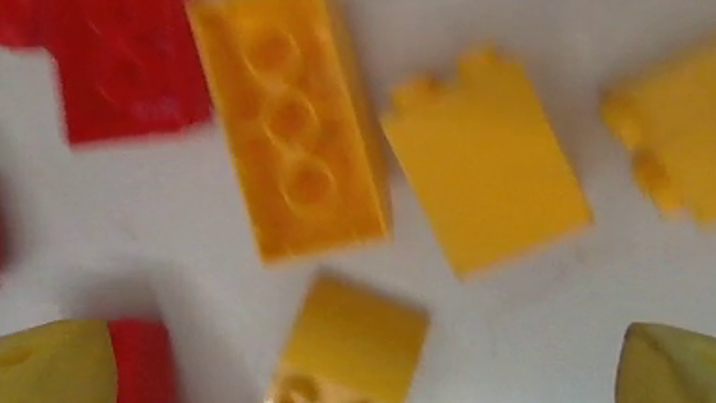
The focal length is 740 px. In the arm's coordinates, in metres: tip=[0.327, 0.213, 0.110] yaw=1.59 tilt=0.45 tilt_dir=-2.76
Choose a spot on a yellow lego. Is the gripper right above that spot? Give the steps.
Yellow lego: pixel (336, 396)
Spot straight below the gripper: (428, 211)
Error right in the image: about -0.020 m
Error up in the image: about -0.042 m
Image right, in the arm's axes = (cos(yaw), sin(yaw)) = (cos(1.59), sin(1.59)) = (-0.019, 1.000)
Image up, in the arm's axes = (-sin(yaw), cos(yaw)) = (-1.000, -0.019)
Move = error right * image right + error up * image up = -0.020 * (-0.019, 1.000) + (-0.042) * (-1.000, -0.019) = (0.042, -0.019) m
New position = tip + move = (0.327, 0.213) + (0.042, -0.019) = (0.369, 0.194) m
Distance to move = sqrt(0.042^2 + (-0.019)^2) = 0.046 m
Lined up (within 0.02 m)? 0.046 >= 0.02, so no
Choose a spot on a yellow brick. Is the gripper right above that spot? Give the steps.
Yellow brick: pixel (487, 168)
Spot straight below the gripper: (428, 211)
Error right in the image: about 0.014 m
Error up in the image: about 0.016 m
Image right, in the arm's axes = (cos(yaw), sin(yaw)) = (cos(1.59), sin(1.59)) = (-0.019, 1.000)
Image up, in the arm's axes = (-sin(yaw), cos(yaw)) = (-1.000, -0.019)
Move = error right * image right + error up * image up = 0.014 * (-0.019, 1.000) + 0.016 * (-1.000, -0.019) = (-0.016, 0.014) m
New position = tip + move = (0.327, 0.213) + (-0.016, 0.014) = (0.311, 0.227) m
Distance to move = sqrt((-0.016)^2 + 0.014^2) = 0.021 m
Lined up (within 0.02 m)? 0.021 >= 0.02, so no
